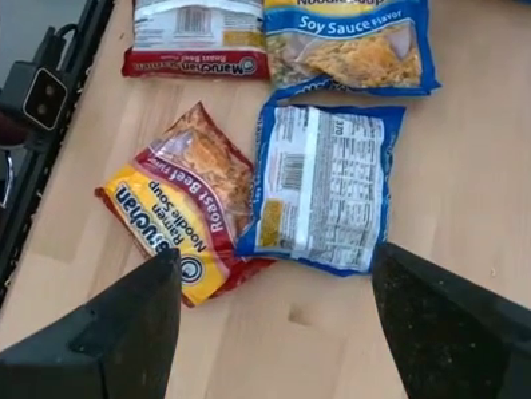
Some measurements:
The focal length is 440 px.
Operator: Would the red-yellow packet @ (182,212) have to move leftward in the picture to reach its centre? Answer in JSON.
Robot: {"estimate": "no"}
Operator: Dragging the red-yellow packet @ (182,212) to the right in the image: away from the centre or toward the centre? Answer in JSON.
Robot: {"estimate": "toward the centre"}
